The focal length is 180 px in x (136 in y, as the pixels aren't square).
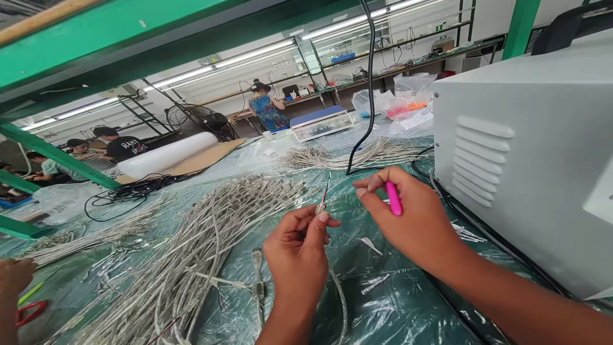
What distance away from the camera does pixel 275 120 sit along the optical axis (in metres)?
2.640

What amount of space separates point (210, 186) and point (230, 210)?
373 mm

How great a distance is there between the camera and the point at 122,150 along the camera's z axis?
327.7 cm

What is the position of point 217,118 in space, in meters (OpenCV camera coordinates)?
(-0.666, -0.543, 1.490)

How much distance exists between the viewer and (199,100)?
3.486 meters

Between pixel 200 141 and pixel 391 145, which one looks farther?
pixel 200 141

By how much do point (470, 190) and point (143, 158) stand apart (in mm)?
1399

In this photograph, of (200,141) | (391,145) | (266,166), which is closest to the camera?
(391,145)

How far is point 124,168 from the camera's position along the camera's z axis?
1.089 meters

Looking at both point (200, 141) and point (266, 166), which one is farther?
point (200, 141)

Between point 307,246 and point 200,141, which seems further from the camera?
point 200,141

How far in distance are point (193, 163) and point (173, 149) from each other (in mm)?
209

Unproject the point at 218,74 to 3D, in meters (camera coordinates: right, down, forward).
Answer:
(-1.366, -2.058, 3.095)

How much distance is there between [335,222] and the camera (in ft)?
0.728

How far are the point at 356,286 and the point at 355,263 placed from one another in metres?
0.036

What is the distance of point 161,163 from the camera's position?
1105 millimetres

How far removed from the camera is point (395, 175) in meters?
0.174

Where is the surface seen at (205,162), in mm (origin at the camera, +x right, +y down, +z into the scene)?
(-539, -70, 1074)

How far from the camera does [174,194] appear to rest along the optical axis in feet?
2.730

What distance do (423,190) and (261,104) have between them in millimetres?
2695

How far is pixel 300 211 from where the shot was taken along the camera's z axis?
0.692ft

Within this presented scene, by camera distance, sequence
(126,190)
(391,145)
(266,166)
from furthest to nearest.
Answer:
(126,190), (266,166), (391,145)

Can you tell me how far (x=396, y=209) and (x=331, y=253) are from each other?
0.193 m
